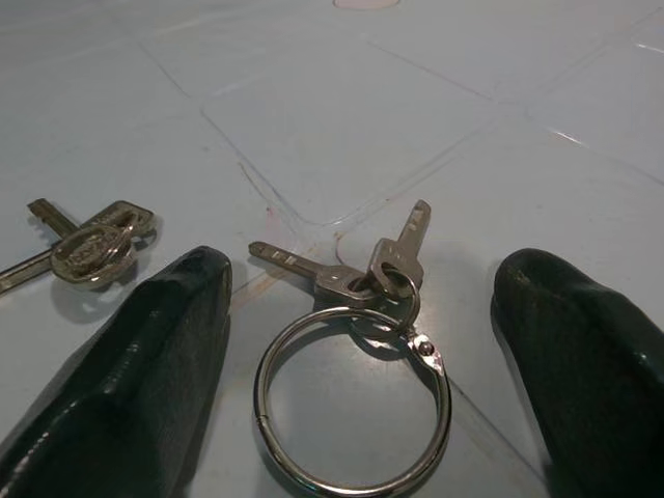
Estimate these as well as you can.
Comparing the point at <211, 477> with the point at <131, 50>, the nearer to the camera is the point at <211, 477>.
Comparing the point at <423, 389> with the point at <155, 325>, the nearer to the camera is the point at <155, 325>.
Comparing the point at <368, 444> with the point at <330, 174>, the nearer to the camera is the point at <368, 444>.
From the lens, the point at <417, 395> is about 9 cm away.
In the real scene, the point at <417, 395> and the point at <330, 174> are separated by 8 cm, point to point.
